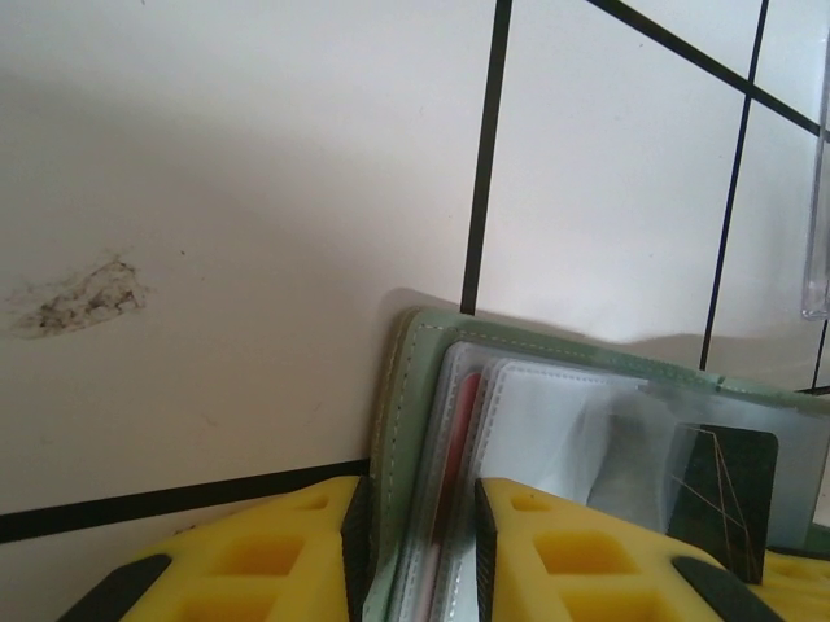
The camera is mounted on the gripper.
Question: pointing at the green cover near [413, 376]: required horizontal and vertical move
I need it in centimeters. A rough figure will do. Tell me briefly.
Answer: It needs 0cm to the left and 2cm up.

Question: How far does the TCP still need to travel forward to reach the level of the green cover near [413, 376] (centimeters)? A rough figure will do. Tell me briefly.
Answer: Roughly 1cm.

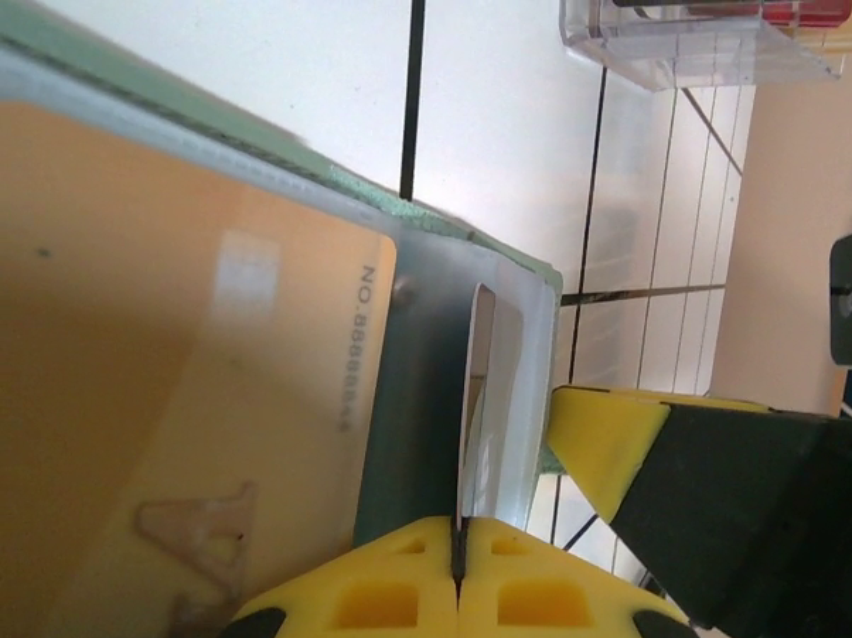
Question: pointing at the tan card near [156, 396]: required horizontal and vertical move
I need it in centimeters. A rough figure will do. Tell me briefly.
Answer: It needs 3cm to the left and 4cm up.

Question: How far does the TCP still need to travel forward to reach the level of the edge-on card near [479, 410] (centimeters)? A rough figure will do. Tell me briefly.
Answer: Roughly 3cm.

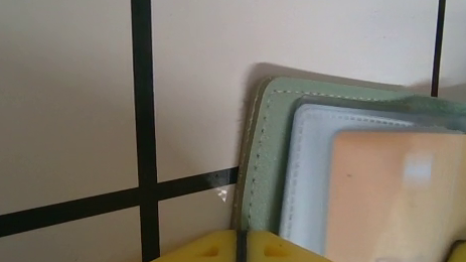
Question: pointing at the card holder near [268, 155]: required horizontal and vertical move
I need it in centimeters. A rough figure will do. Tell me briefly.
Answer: It needs 1cm to the right and 2cm up.

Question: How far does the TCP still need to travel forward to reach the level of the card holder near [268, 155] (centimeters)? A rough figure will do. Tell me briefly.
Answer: Roughly 1cm.

